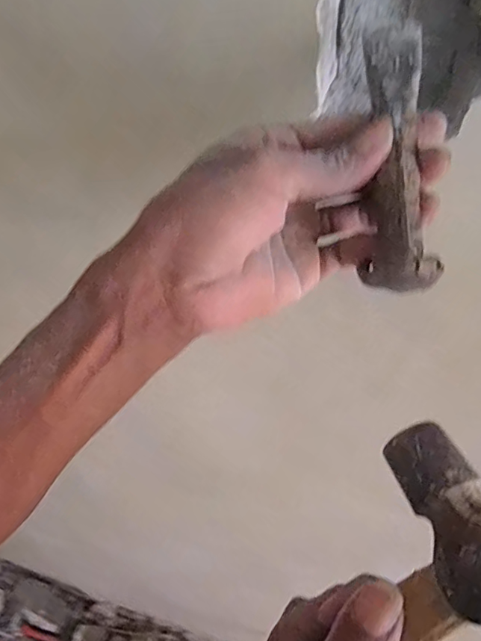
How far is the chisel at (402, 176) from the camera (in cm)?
21.3
